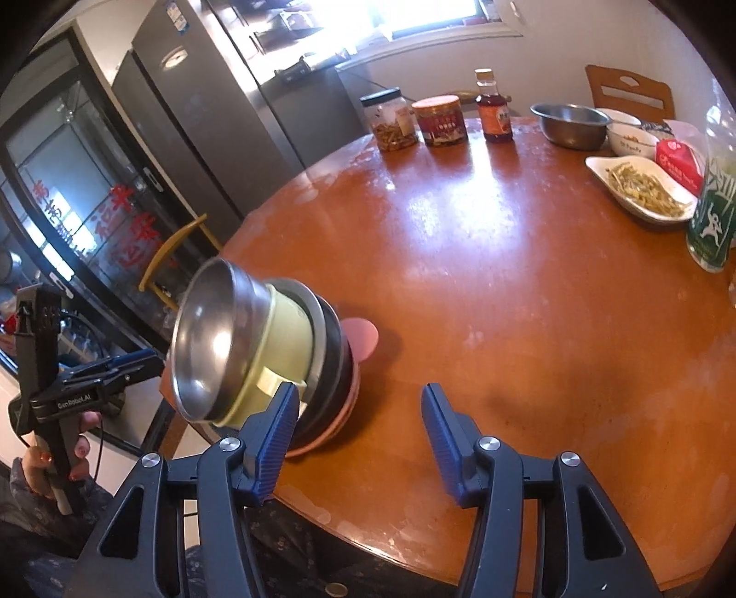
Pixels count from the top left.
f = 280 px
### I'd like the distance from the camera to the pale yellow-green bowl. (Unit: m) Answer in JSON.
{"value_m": 0.174}

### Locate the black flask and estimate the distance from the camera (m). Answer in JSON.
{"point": null, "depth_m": null}

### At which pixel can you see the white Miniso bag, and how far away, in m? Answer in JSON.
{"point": null, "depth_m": null}

